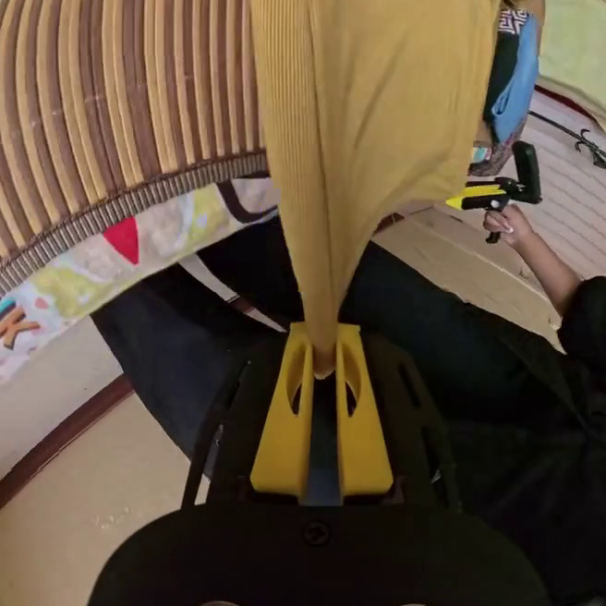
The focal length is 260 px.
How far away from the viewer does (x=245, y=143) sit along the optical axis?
156mm

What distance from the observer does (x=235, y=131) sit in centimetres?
14.5

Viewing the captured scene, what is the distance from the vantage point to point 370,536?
40 millimetres

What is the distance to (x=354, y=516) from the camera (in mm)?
45
